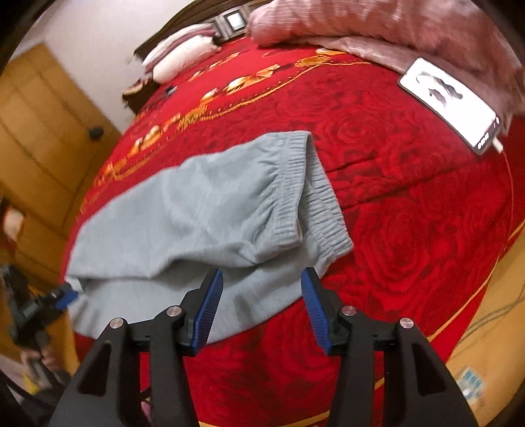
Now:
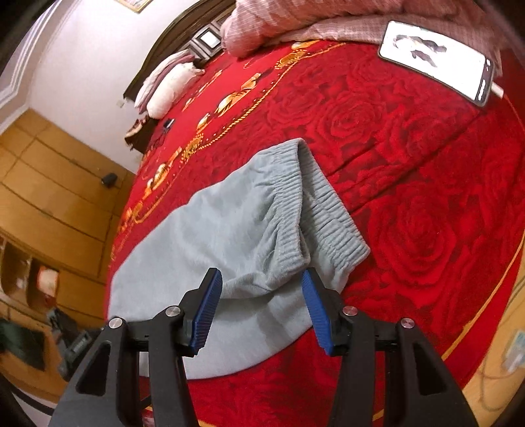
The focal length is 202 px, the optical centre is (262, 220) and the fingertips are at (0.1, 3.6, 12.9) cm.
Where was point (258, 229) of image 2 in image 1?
[252, 203]
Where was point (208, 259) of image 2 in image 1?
[192, 222]
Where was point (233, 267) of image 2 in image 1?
[216, 235]
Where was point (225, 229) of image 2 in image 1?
[215, 198]
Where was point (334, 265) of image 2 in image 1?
[319, 252]
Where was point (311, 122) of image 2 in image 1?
[320, 121]
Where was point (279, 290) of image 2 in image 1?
[264, 264]
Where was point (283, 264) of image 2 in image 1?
[277, 237]
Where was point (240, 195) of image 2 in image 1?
[239, 169]
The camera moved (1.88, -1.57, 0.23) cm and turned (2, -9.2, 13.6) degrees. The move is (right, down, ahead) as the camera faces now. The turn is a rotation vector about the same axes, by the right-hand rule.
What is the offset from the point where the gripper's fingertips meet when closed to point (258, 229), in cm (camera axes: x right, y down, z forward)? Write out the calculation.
Match in image 1: (252, 203)
Lens distortion: small
With the camera's turn undone = (252, 203) rotated by (-2, 9.2, -13.6) degrees = (281, 209)
Shift in x = 281 - 258 = 23 px
Pixels from centre = 281 - 262 = 19 px
Depth = (focal length · move right - pixels from centre · move ahead) / shift = (202 · 1.88 - 19 · 0.23) / 23 = (379.76 - 4.37) / 23 = 375.39 / 23 = 16.3 cm
Right of the camera = (x - centre x) · depth / focal length = (258 - 262) · 16.3 / 202 = -0.3 cm
Down from the camera = (y - centre y) · depth / focal length = (229 - 220) · 16.3 / 202 = 0.7 cm
Offset = (right, down, depth) - fingertips = (-0.3, 0.7, 16.3) - (0.1, 3.6, 12.9) = (-0.4, -2.9, 3.4) cm
If I closed now, would that point be between the fingertips? no
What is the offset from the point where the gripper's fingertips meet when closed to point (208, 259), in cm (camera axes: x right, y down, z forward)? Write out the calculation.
Match in image 1: (192, 222)
Lens distortion: small
With the camera's turn undone = (192, 222) rotated by (-2, 9.2, -13.6) degrees = (229, 241)
Shift in x = 229 - 208 = 21 px
Pixels from centre = 229 - 262 = -33 px
Depth = (focal length · move right - pixels from centre · move ahead) / shift = (202 · 1.88 - (-33) · 0.23) / 21 = (379.76 - (-7.59)) / 21 = 387.35 / 21 = 18.4 cm
Right of the camera ≈ -5.2 cm
Down from the camera ≈ 3.7 cm
Offset = (right, down, depth) - fingertips = (-5.2, 3.7, 18.4) - (0.1, 3.6, 12.9) = (-5.3, 0.1, 5.5) cm
If I closed now, would that point be between the fingertips? no
